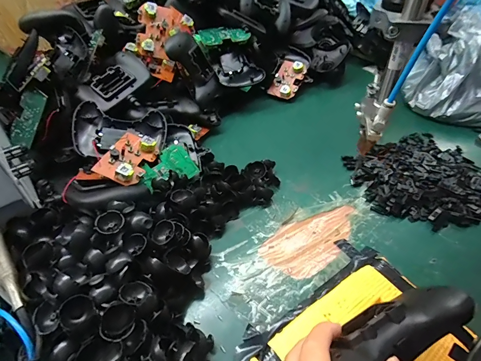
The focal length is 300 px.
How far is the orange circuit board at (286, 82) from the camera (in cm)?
63.2
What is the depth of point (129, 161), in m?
0.392
